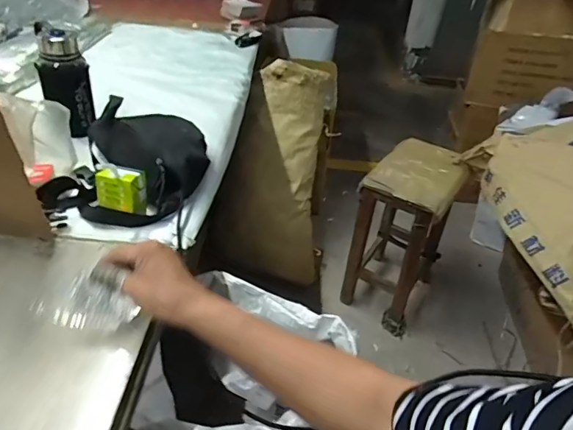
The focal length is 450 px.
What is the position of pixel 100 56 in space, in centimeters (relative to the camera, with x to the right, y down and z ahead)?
(-50.0, -42.6, 119.7)

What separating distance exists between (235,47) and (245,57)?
8.1cm

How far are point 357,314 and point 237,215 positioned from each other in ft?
1.80

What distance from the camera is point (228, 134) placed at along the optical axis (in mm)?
860

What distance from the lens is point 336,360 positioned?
424 millimetres

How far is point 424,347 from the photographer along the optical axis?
1446mm

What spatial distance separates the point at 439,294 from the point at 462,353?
323 millimetres

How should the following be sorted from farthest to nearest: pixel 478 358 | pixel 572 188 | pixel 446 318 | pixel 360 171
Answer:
pixel 360 171 → pixel 446 318 → pixel 478 358 → pixel 572 188

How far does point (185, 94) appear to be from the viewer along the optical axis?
1071 millimetres

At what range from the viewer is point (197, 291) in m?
0.44

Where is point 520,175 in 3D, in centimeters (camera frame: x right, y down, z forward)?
(62.2, -10.5, 118.5)

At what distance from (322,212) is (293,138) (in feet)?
2.22

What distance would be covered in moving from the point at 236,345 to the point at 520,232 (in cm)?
91.0

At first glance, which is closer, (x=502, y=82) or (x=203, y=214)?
(x=203, y=214)

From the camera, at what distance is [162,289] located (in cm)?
42.3

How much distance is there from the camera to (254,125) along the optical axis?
4.665 feet

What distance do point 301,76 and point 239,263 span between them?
67.8 cm

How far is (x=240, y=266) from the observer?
160.6cm

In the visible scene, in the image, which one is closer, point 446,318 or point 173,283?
point 173,283

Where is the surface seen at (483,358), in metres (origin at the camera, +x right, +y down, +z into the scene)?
(0.640, 0.465, 1.447)

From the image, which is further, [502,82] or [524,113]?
[502,82]

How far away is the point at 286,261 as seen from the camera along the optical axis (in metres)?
1.61

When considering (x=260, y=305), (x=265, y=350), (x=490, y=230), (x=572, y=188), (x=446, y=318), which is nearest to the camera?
(x=265, y=350)
